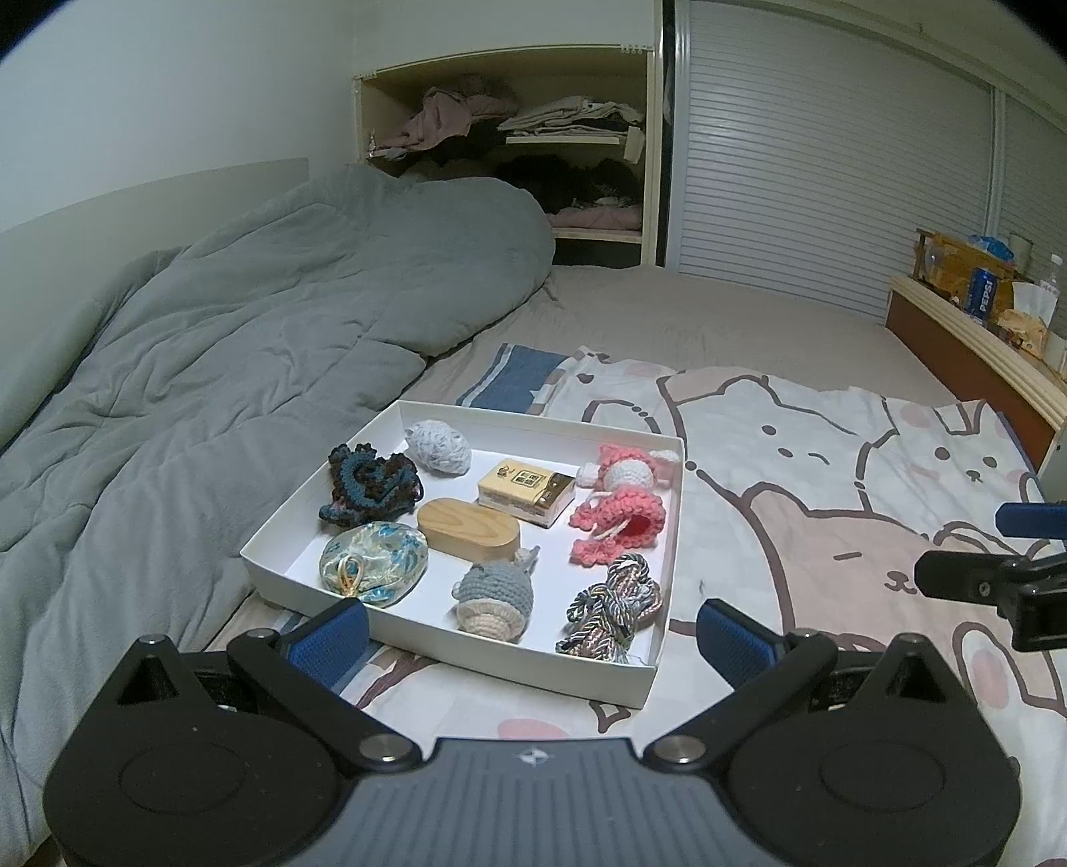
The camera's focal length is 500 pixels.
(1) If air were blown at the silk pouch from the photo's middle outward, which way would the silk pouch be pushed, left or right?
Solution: Left
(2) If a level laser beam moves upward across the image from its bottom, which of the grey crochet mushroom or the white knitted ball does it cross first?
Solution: The grey crochet mushroom
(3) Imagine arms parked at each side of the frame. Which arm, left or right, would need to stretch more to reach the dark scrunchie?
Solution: Right
